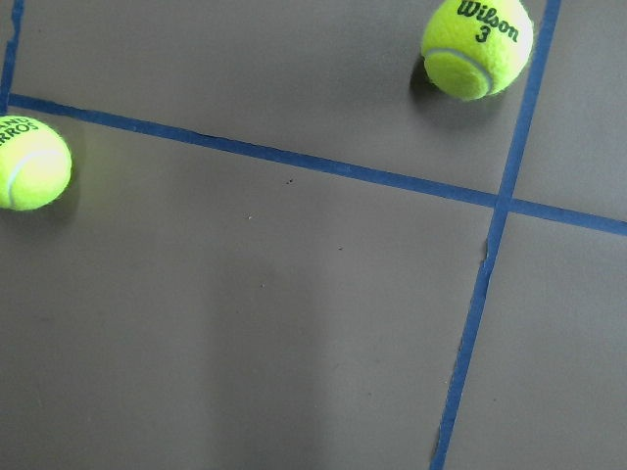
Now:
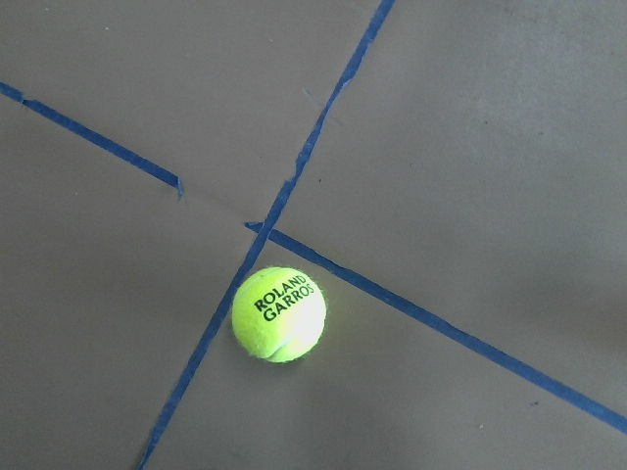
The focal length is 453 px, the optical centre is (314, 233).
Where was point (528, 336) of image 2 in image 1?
[269, 122]
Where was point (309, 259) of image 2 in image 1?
[52, 113]
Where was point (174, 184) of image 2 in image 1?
out of view
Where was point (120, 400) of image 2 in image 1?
out of view
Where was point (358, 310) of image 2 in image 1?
[112, 148]
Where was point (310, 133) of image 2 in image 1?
out of view
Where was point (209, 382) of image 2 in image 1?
out of view
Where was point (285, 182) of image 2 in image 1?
[8, 43]
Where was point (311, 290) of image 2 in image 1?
[33, 127]
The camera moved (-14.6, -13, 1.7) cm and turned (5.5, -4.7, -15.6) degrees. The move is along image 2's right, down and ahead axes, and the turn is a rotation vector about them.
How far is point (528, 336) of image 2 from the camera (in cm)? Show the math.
Match in image 1: (269, 122)
Lens distortion: small
With the camera's turn undone = (269, 122) rotated by (-5.5, 4.7, 15.6) degrees = (331, 164)
Disparity in x = 331 − 528 = -197 px
Pixels from centre = 331 − 314 = 17 px
Depth = (focal length × move right − pixels from centre × move ahead) / disparity = (453 × (-14.6) − 17 × 1.7) / (-197) = (-6613.8 − 28.9) / (-197) = -6642.7 / (-197) = 33.7 cm
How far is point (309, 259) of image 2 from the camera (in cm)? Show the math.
Match in image 1: (52, 113)
Lens distortion: small
With the camera's turn undone = (52, 113) rotated by (-5.5, 4.7, 15.6) degrees = (138, 105)
Disparity in x = 138 − 309 = -171 px
Pixels from centre = 138 − 314 = -176 px
Depth = (focal length × move right − pixels from centre × move ahead) / disparity = (453 × (-14.6) − (-176) × 1.7) / (-171) = (-6613.8 − (-299.2)) / (-171) = -6314.6 / (-171) = 36.9 cm
